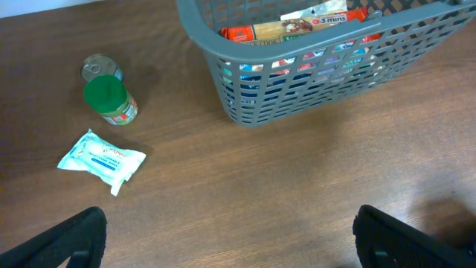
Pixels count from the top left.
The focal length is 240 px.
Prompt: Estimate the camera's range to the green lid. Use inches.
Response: about 16.4 in

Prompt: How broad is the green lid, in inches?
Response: about 2.5 in

